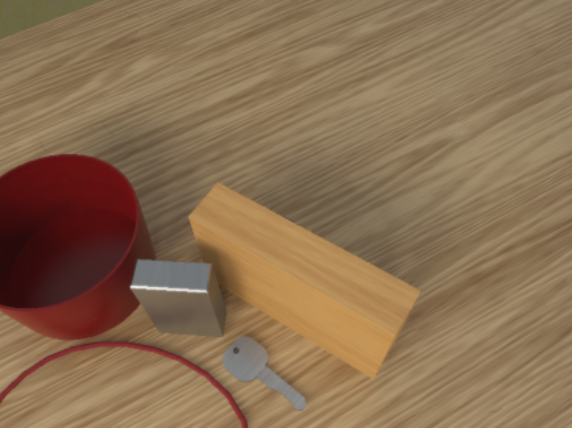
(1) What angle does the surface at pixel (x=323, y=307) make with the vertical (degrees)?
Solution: 0
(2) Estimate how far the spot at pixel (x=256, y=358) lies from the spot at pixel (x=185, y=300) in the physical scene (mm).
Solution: 64
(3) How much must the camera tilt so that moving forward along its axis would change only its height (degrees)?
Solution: 33
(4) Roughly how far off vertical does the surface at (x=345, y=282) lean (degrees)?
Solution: 90
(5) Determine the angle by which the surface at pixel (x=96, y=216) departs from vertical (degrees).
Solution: 90
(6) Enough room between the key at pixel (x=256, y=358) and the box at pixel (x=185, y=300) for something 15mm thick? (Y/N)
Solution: N.
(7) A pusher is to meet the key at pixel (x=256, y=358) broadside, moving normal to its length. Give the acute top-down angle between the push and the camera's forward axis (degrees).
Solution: 39
